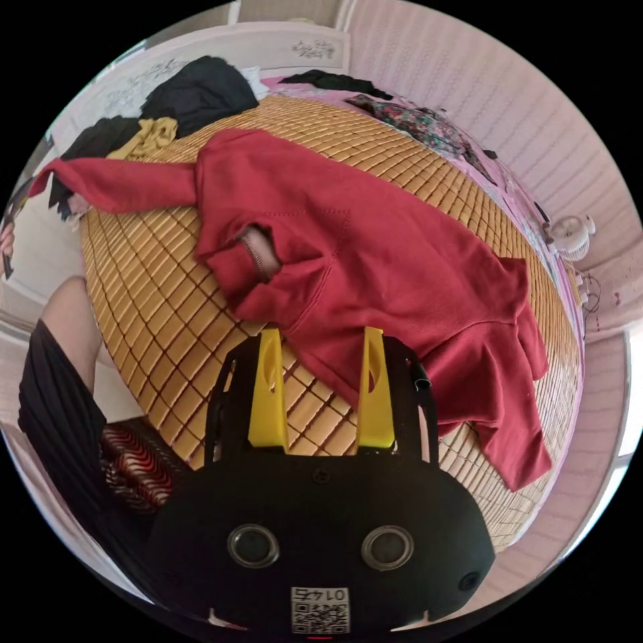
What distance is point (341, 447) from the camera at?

0.162 m.

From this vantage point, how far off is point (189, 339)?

About 0.165 m.

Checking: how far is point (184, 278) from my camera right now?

0.179 m from the camera.

